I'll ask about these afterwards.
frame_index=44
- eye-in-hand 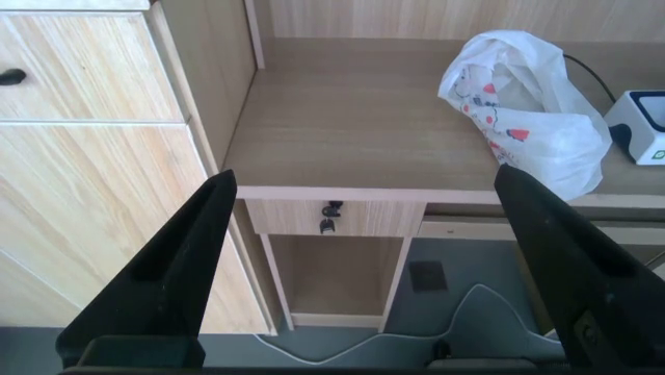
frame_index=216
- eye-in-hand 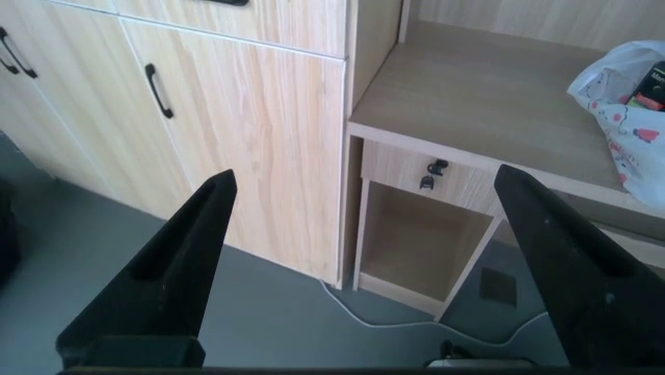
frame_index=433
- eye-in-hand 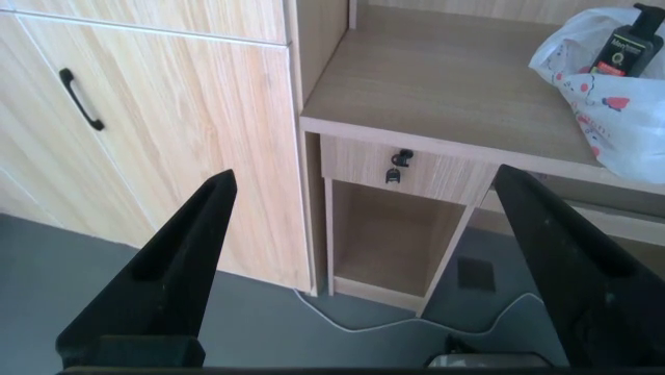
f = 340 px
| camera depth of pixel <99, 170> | 0.805 m. |
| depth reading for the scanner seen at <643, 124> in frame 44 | 0.515 m. |
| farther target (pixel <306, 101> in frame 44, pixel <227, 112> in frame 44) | Pixel <306, 101> in frame 44. |
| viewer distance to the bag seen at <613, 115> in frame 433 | 0.444 m. |
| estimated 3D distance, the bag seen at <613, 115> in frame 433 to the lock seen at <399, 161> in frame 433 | 0.290 m. |
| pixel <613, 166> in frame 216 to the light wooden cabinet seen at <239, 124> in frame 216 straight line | 0.674 m. |
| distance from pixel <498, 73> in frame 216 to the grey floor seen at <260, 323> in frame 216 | 0.963 m. |
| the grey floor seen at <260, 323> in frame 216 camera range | 1.088 m. |
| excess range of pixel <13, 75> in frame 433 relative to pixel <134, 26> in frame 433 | 0.145 m. |
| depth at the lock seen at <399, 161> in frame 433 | 0.549 m. |
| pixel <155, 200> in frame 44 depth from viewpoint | 0.527 m. |
